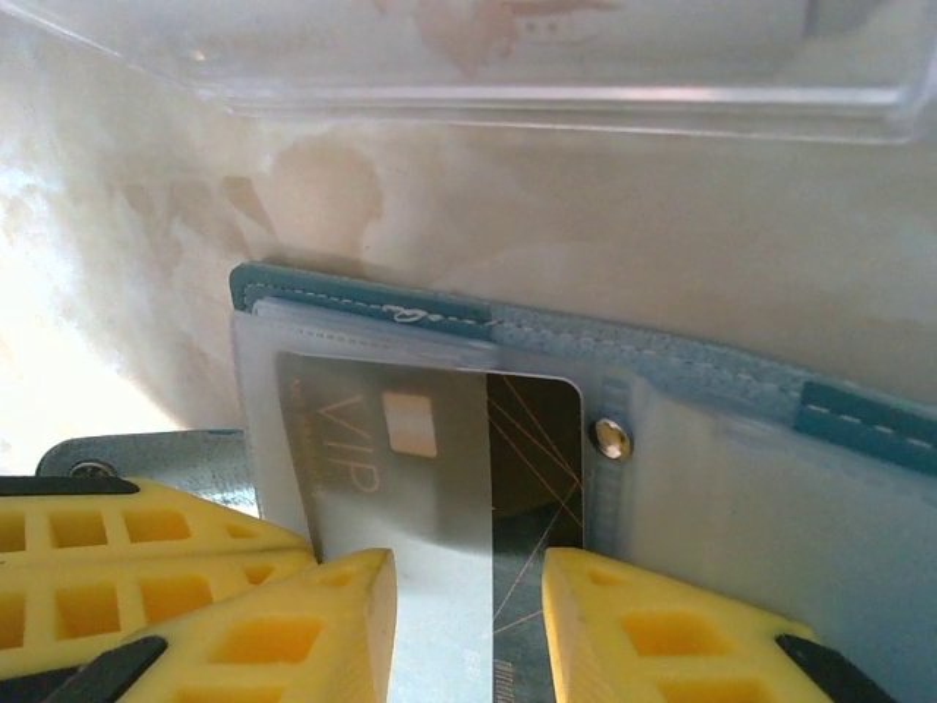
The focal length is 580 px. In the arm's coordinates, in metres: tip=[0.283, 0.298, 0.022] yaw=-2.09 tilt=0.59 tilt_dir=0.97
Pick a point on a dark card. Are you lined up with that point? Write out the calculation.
Dark card: at (535, 456)
Spot straight below the gripper: (486, 559)
Error right in the picture ~ 0.007 m
Error up in the picture ~ 0.021 m
Picture right, in the arm's axes = (cos(yaw), sin(yaw)) = (cos(-2.09), sin(-2.09)) = (-0.496, -0.868)
Picture up, in the arm's axes = (-sin(yaw), cos(yaw)) = (0.868, -0.496)
Move = error right * picture right + error up * picture up = 0.007 * (-0.496, -0.868) + 0.021 * (0.868, -0.496) = (0.015, -0.016) m
Goal = tip + move = (0.283, 0.298) + (0.015, -0.016) = (0.298, 0.282) m
Distance to move = sqrt(0.015**2 + (-0.016)**2) = 0.022 m
Lined up (within 0.02 m)? 0.022 >= 0.02, so no
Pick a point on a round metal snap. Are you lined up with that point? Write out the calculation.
Round metal snap: at (608, 437)
Spot straight below the gripper: (486, 559)
Error right in the picture ~ 0.018 m
Error up in the picture ~ 0.027 m
Picture right, in the arm's axes = (cos(yaw), sin(yaw)) = (cos(-2.09), sin(-2.09)) = (-0.496, -0.868)
Picture up, in the arm's axes = (-sin(yaw), cos(yaw)) = (0.868, -0.496)
Move = error right * picture right + error up * picture up = 0.018 * (-0.496, -0.868) + 0.027 * (0.868, -0.496) = (0.015, -0.029) m
Goal = tip + move = (0.283, 0.298) + (0.015, -0.029) = (0.298, 0.269) m
Distance to move = sqrt(0.015**2 + (-0.029)**2) = 0.033 m
Lined up (within 0.02 m)? 0.033 >= 0.02, so no
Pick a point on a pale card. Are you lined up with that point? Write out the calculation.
Pale card: at (368, 441)
Spot straight below the gripper: (486, 559)
Error right in the picture ~ -0.022 m
Error up in the picture ~ 0.016 m
Picture right, in the arm's axes = (cos(yaw), sin(yaw)) = (cos(-2.09), sin(-2.09)) = (-0.496, -0.868)
Picture up, in the arm's axes = (-sin(yaw), cos(yaw)) = (0.868, -0.496)
Move = error right * picture right + error up * picture up = -0.022 * (-0.496, -0.868) + 0.016 * (0.868, -0.496) = (0.025, 0.011) m
Goal = tip + move = (0.283, 0.298) + (0.025, 0.011) = (0.308, 0.309) m
Distance to move = sqrt(0.025**2 + 0.011**2) = 0.027 m
Lined up (within 0.02 m)? 0.027 >= 0.02, so no
